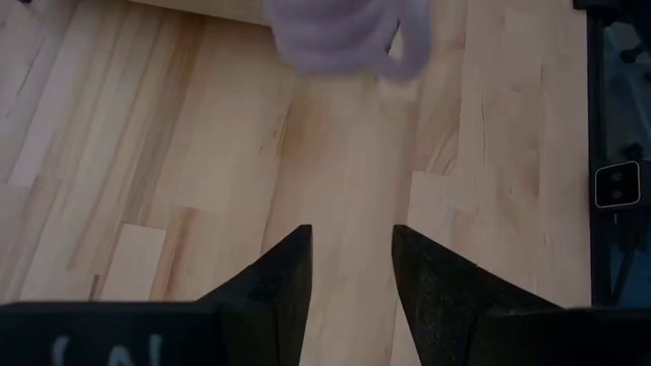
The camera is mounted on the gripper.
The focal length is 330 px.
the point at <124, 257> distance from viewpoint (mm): 310
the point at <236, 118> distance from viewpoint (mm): 347
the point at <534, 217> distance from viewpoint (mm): 347
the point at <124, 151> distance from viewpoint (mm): 331
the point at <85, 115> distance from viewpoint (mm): 337
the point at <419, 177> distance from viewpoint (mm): 347
